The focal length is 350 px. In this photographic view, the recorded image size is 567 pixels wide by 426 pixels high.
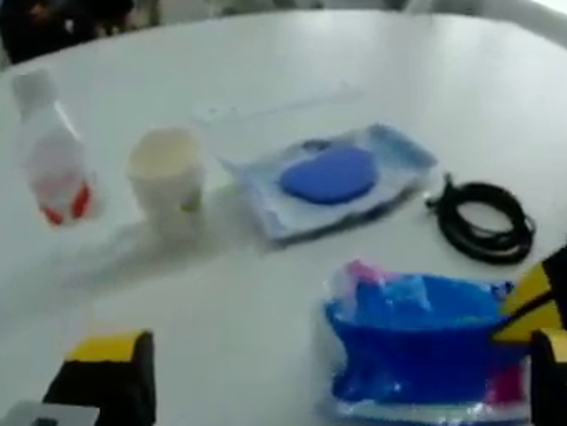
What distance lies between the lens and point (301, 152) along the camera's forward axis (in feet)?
1.32

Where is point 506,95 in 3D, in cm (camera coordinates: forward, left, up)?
(60.1, -46.0, 24.3)

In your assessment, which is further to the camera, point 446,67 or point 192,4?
point 192,4

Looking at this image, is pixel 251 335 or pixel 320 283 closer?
pixel 251 335

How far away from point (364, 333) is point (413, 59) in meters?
0.71

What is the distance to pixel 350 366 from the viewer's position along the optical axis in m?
0.19

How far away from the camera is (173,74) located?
582 mm

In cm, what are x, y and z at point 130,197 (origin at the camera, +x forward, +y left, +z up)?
(34.6, 16.1, 1.4)

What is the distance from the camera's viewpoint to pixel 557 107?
23.43 inches

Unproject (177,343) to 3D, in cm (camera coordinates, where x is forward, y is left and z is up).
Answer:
(23.6, 7.9, -9.4)

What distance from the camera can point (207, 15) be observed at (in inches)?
106.21

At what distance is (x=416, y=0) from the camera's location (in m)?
1.16

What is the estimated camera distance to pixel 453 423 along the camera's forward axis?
16.2cm

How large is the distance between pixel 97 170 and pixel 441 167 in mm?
416

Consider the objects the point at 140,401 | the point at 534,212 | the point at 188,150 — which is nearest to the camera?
the point at 140,401

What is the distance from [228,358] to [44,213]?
6.75 inches

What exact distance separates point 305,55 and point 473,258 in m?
0.55

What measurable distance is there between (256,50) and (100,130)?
387 mm

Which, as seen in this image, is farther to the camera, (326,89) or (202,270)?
(326,89)

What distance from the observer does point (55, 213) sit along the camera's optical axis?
0.728 feet

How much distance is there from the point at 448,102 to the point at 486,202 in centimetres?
27.2

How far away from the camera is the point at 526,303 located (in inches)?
5.87

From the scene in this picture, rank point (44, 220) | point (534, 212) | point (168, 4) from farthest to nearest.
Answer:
point (168, 4), point (534, 212), point (44, 220)
